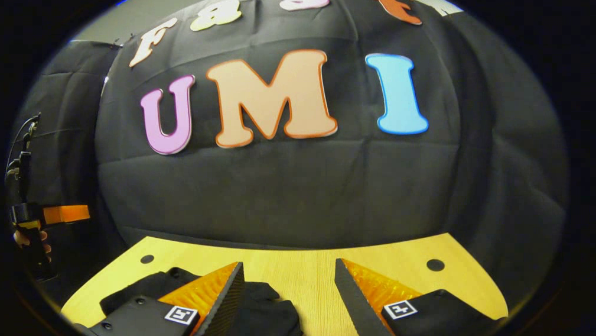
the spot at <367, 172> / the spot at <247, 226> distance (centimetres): 41.0
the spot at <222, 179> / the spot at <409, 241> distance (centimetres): 61.5
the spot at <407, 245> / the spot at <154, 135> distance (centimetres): 94.7
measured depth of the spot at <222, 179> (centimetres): 56.9
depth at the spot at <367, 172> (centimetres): 52.7
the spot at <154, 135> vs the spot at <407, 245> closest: spot at <407, 245>
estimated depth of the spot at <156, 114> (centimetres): 56.8
